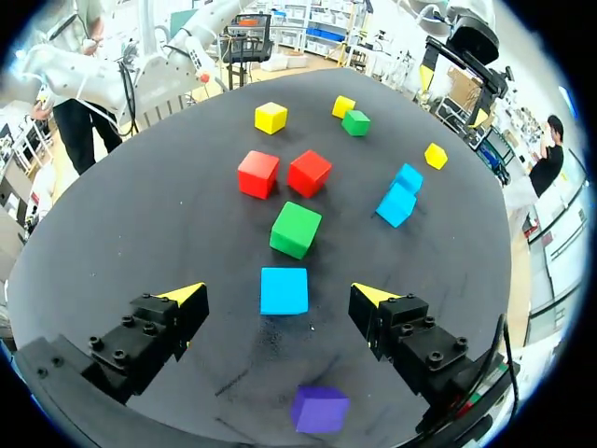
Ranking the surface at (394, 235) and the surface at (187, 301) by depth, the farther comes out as the surface at (394, 235).
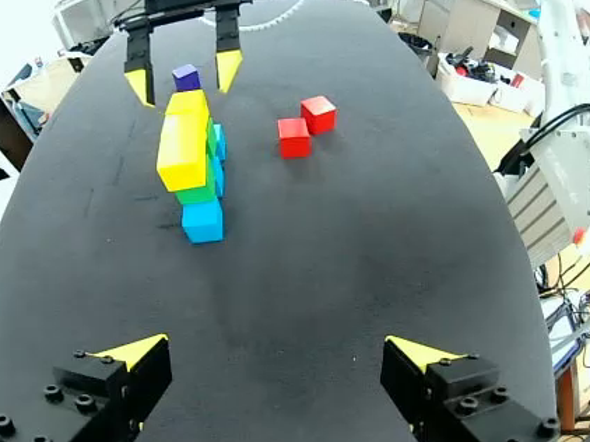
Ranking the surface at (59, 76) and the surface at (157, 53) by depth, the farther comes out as the surface at (59, 76).
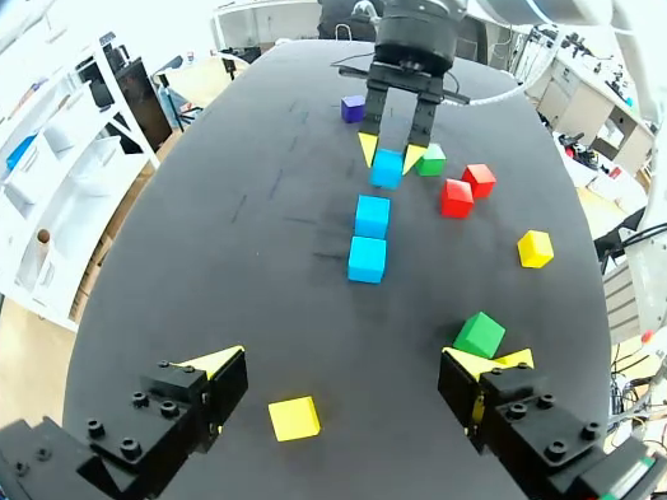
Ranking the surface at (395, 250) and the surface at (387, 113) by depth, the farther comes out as the surface at (387, 113).
